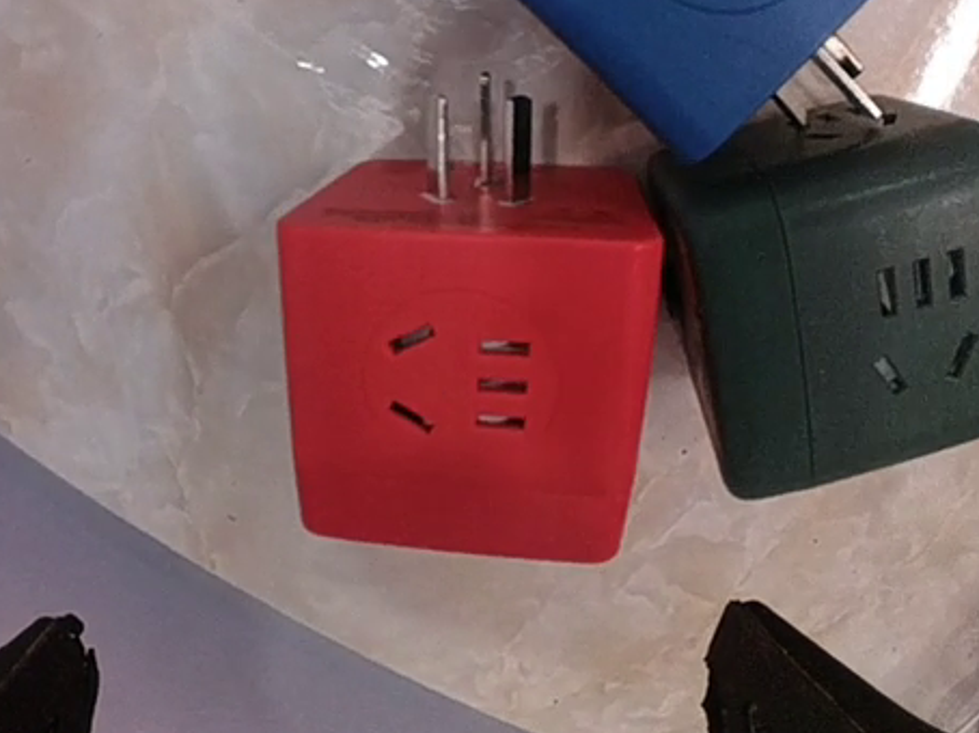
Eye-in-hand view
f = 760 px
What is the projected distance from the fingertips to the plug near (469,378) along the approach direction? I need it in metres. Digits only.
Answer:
0.04
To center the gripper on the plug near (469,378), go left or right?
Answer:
right
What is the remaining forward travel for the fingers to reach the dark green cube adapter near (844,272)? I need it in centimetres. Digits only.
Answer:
3
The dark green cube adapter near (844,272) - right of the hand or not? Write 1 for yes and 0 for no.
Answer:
1
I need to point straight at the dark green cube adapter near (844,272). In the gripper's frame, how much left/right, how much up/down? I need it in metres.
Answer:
0.07 to the right / 0.04 up
